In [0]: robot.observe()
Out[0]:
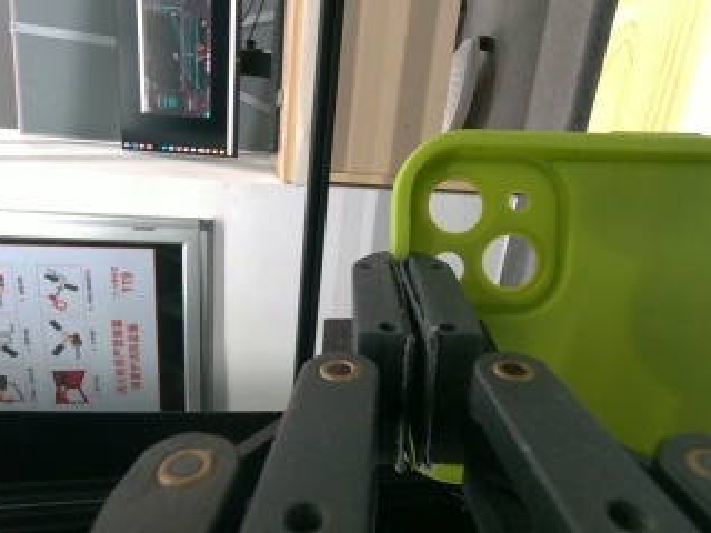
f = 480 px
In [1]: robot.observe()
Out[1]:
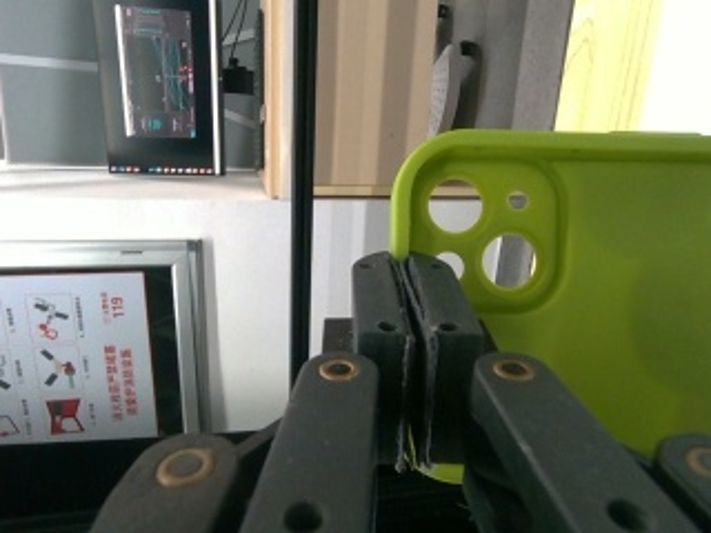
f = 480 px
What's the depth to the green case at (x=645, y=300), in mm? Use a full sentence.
The range from the camera to the green case at (x=645, y=300) is 99 millimeters.
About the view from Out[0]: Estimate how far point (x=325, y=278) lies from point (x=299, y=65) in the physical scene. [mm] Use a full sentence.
The distance from point (x=299, y=65) to point (x=325, y=278) is 554 millimeters.
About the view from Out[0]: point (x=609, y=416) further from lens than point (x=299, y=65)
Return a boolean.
false
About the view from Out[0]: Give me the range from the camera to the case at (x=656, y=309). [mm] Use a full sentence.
The case at (x=656, y=309) is at a depth of 98 millimeters.
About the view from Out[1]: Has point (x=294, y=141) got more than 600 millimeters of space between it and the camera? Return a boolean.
true
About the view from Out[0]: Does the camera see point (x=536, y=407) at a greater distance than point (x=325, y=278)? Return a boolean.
false
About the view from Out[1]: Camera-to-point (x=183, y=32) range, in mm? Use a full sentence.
The distance from the camera to point (x=183, y=32) comes out to 1427 millimeters.
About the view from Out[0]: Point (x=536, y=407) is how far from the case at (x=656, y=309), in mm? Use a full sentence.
The segment joining the case at (x=656, y=309) and point (x=536, y=407) has a length of 53 millimeters.
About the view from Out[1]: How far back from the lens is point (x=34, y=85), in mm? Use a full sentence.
The estimated depth of point (x=34, y=85) from the camera is 1577 millimeters.
